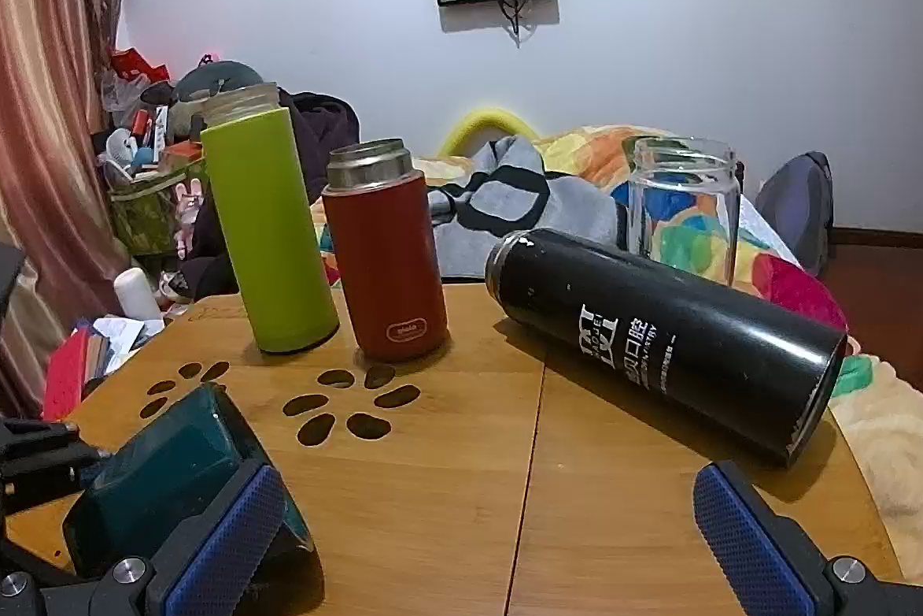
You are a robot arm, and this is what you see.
Q1. distance from camera to the table seen at (576, 517) (centimetres)? Round it. Reply in plain English.
A1. From the viewpoint of this photo, the table seen at (576, 517) is 18 centimeters away.

Q2. Compute the norm of the vector from the red flask seen at (387, 265) to the black flask seen at (670, 343). [centimetres] Round it. Reply in plain English.
A2. Measured point to point, the red flask seen at (387, 265) and the black flask seen at (670, 343) are 15 centimeters apart.

Q3. Which lies at the greater depth: the black flask seen at (670, 343) or the red flask seen at (387, 265)? Reply in plain English.
A3. For the black flask seen at (670, 343) versus the red flask seen at (387, 265), the deeper object is the red flask.

Q4. What's the camera depth reading for the green bottle seen at (269, 233) (centimetres)? Round it. Reply in plain English.
A4. In camera coordinates, the green bottle seen at (269, 233) has a depth of 28 centimeters.

Q5. What gripper opening do I need for the red flask seen at (387, 265) (centimetres)? Round it. Reply in plain English.
A5. The real-world width of the red flask seen at (387, 265) is close to 6 centimeters.

